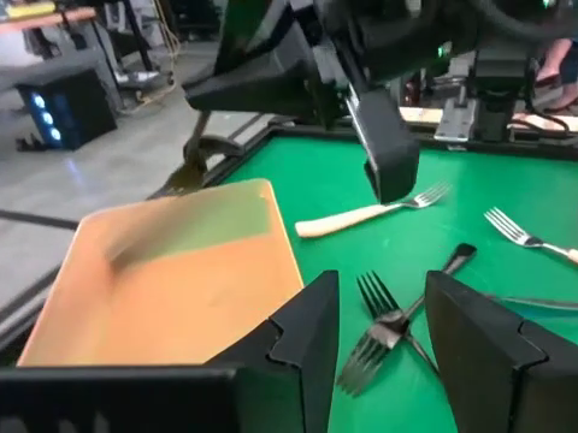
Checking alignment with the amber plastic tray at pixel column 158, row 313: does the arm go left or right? Left.
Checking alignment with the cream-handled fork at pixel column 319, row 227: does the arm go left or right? Left.
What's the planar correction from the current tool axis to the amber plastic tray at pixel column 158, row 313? Left: 18.4 cm; down: 14.8 cm.
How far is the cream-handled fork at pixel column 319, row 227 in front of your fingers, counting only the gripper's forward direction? 31.6 cm.
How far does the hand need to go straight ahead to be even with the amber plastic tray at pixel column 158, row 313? 21.0 cm.
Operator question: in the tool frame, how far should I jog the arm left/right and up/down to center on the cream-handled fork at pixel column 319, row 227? Left: 4.1 cm; down: 10.4 cm.
